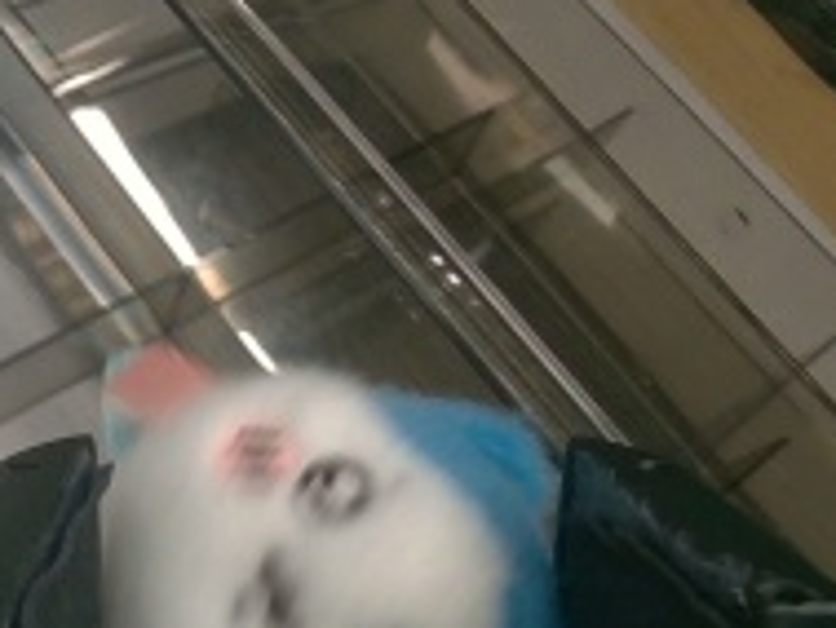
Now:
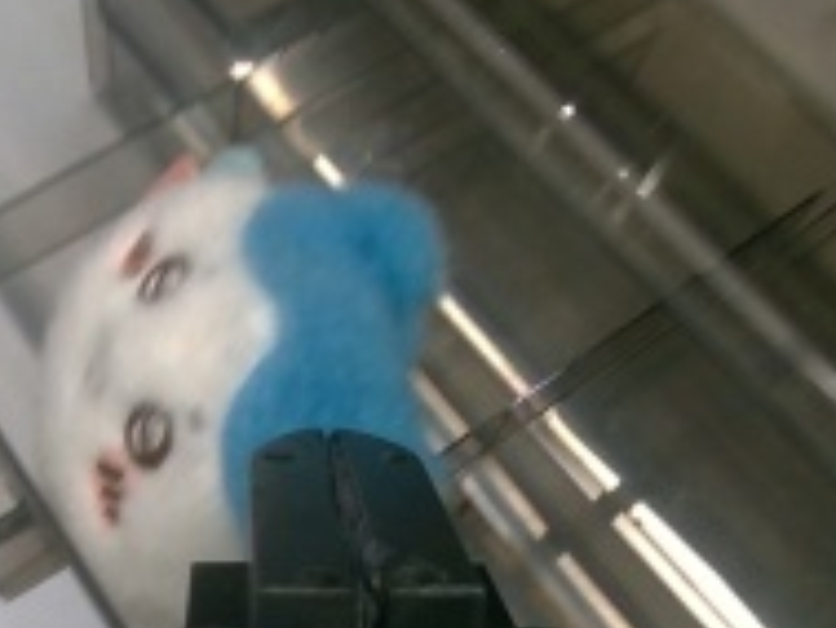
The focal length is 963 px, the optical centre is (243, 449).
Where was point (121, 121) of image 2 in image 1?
[1, 241]
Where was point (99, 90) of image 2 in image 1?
out of view
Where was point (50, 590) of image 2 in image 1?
out of view
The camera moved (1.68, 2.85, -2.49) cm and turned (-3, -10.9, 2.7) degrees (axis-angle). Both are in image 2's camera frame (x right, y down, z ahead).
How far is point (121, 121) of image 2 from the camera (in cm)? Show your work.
Match in image 1: (1, 241)
Lens distortion: small
With the camera's turn undone = (1, 241) rotated by (3, 10.9, -2.7) degrees = (177, 202)
Shift in y = 202 - 121 = 81 px
Pixels from centre = 202 - 449 = -247 px
Depth = (focal length × move down - pixels from centre × move ahead) / shift = (963 × 2.85 - (-247) × (-2.49)) / 81 = (2744.55 - 615.03) / 81 = 2129.52 / 81 = 26.3 cm
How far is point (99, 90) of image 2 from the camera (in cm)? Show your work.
Match in image 1: out of view, so can't triangulate
Estimated depth ≈ 26.9 cm
